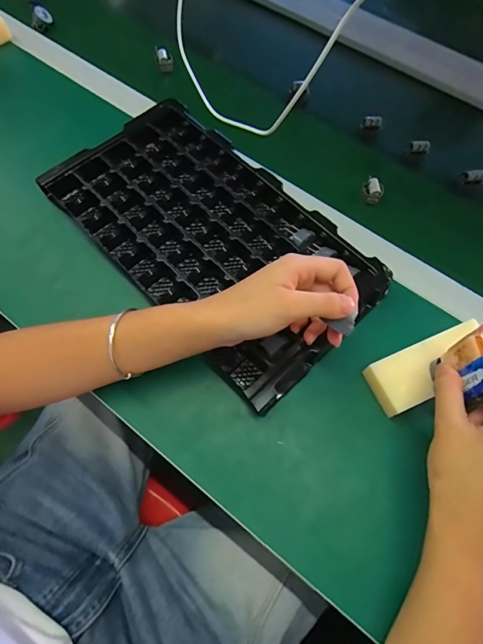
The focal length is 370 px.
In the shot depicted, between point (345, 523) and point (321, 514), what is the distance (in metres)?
0.02

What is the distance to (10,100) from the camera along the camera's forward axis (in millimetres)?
518

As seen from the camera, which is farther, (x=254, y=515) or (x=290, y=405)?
(x=290, y=405)

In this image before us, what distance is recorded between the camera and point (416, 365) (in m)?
0.35

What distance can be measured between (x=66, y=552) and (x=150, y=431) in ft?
0.63

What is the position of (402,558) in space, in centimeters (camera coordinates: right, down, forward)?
(13.0, 19.2, 30.4)

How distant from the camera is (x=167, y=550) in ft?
1.46

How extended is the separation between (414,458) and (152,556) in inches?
11.98

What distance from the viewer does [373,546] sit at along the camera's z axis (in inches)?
12.14

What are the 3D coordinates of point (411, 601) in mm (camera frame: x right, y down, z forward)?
(127, 209, 281)

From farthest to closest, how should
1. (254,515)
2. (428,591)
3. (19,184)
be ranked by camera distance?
(19,184), (254,515), (428,591)

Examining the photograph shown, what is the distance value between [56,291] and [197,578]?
1.190 ft

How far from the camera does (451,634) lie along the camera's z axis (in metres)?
0.25

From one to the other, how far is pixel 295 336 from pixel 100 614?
12.78 inches

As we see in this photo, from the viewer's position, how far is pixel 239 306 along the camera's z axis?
0.29 m

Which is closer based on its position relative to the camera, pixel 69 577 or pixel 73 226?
pixel 69 577

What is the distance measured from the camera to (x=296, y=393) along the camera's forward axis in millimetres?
367

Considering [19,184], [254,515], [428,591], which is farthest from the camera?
[19,184]

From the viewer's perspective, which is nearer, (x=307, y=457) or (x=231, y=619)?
(x=307, y=457)

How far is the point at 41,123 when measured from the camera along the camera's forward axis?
0.51m

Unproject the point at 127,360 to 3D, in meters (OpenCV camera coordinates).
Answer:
(-0.096, 0.032, 0.315)

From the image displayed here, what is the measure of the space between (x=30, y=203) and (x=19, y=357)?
0.23m

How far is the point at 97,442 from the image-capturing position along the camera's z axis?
0.47m
